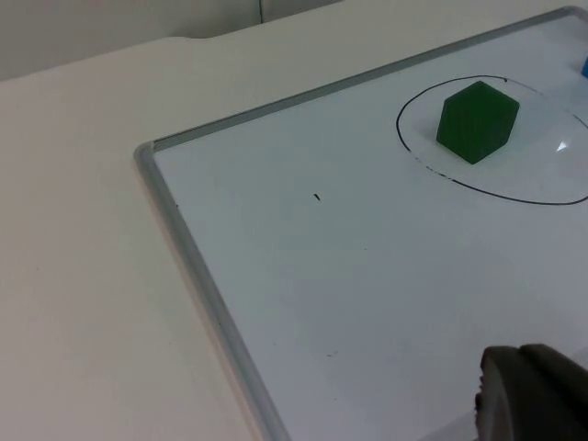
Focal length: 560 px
Find out if the spot at [100, 57] is farther than 300 mm from the camera
a. No
b. Yes
b
Please tell me the depth of the spot at [551, 226] as seen from the camera.
a. 497 mm
b. 785 mm
a
Give me the direct distance from the spot at [31, 144] to the spot at [551, 226].
a. 146 mm
b. 274 mm
c. 512 mm
c
Checking: how far is the spot at [31, 144] from my camera right now?
a. 2008 mm
b. 587 mm
c. 1086 mm
d. 317 mm
b
is the spot at [307, 273] more distant from the lens than the spot at [315, 22]
a. No
b. Yes
a
the depth at the spot at [305, 356]?
a. 420 mm
b. 896 mm
a
What is the Euclidean distance between the spot at [307, 273] and the spot at [305, 356]?
a. 76 mm
b. 21 mm
c. 40 mm
a
